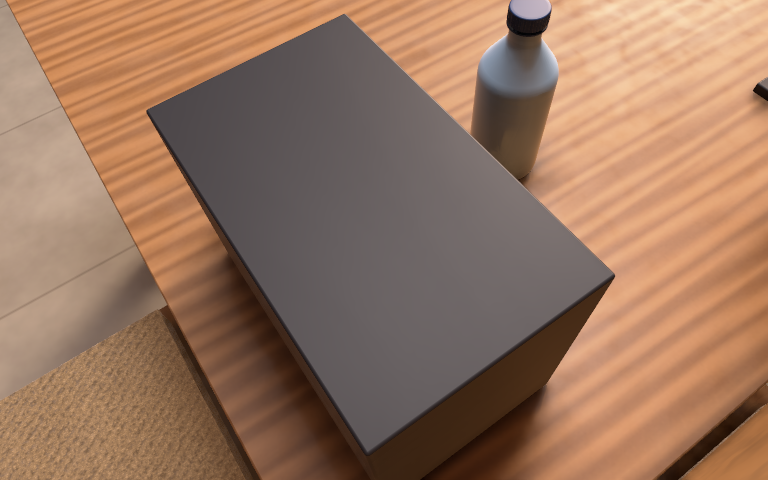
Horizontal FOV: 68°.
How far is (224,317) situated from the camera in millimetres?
511

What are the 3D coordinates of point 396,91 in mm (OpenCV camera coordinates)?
(8, -98, 380)

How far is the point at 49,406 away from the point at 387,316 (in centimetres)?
58.9

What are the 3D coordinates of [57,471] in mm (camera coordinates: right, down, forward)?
(-372, 264, 654)

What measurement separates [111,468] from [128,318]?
2.513 ft

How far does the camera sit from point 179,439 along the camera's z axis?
0.665 metres

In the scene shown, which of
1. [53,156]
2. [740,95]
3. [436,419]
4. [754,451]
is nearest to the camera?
[436,419]

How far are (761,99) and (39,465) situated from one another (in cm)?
89.5

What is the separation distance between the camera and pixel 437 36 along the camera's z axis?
2.244ft

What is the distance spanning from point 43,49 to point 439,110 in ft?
1.936

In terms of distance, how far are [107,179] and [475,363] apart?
0.476 m

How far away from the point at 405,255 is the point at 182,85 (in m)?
0.465

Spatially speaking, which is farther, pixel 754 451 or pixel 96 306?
pixel 96 306

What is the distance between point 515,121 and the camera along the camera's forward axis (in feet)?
1.610

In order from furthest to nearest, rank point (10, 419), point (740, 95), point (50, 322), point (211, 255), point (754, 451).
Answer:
point (50, 322) > point (10, 419) > point (740, 95) > point (211, 255) > point (754, 451)

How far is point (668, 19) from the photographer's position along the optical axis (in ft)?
2.223

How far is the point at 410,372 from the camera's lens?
0.926 ft

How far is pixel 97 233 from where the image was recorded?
4.872 feet

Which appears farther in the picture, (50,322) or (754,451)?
(50,322)

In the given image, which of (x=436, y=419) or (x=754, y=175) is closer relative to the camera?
(x=436, y=419)

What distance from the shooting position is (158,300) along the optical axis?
4.515 feet

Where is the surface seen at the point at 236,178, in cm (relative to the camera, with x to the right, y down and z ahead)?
(-9.0, -3.8, 35.0)

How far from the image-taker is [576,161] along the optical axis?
0.579 metres
